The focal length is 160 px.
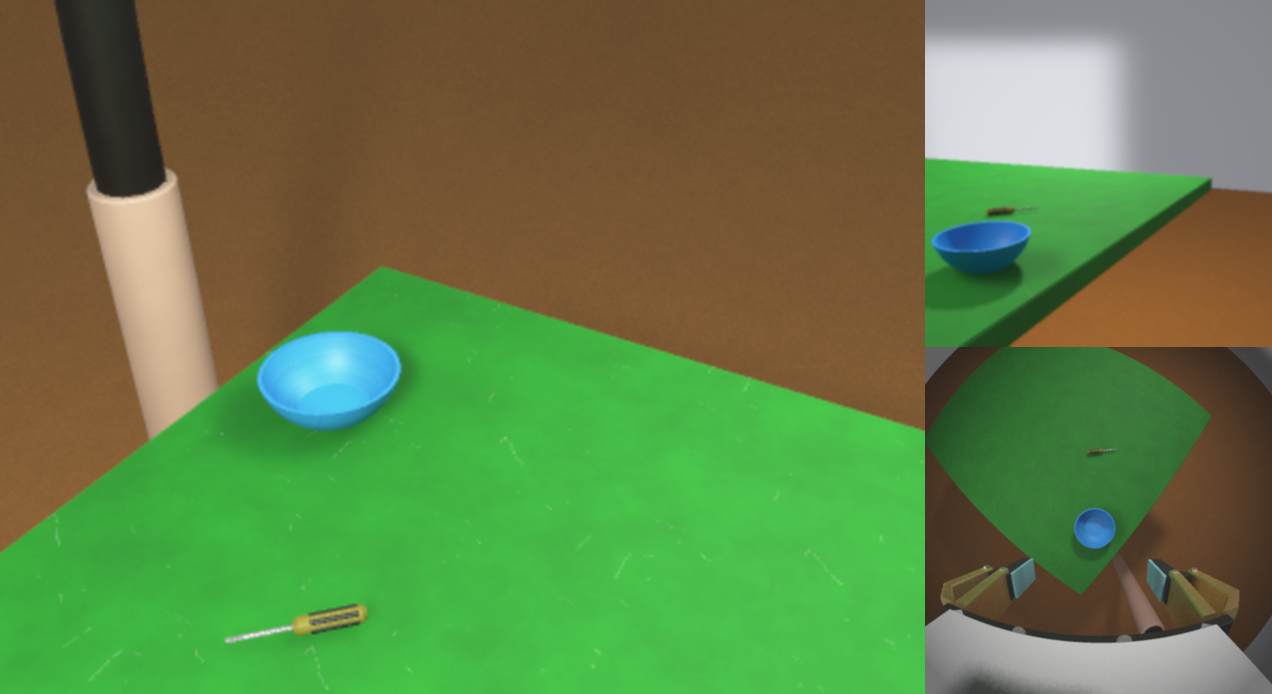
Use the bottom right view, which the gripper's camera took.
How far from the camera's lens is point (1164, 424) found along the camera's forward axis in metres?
0.432

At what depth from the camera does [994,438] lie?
0.416 metres

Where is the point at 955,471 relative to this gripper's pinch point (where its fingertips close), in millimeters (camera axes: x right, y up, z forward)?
(-520, 225, 284)

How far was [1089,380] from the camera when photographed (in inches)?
16.19

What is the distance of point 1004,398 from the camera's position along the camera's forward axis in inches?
15.89

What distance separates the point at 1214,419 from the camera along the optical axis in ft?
4.292

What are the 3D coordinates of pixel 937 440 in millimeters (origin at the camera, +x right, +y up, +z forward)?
(-714, 352, 398)

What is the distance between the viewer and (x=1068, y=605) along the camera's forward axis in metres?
1.399

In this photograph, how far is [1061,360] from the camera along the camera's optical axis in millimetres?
398

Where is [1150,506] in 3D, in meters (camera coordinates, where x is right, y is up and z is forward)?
(0.148, 0.042, 0.449)

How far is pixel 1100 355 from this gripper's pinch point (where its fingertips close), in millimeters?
739

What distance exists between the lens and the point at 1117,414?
1.396ft

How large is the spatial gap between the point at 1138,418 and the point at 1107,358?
12.61 inches

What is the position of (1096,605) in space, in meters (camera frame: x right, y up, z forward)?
(-0.021, -0.814, 1.408)

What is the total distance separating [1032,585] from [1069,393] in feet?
4.943

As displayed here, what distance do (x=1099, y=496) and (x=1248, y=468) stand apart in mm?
2192

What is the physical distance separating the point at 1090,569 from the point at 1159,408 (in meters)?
0.563

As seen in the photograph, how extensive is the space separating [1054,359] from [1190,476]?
1.435 metres

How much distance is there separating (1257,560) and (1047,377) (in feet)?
9.350

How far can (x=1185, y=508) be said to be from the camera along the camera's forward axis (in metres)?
1.368
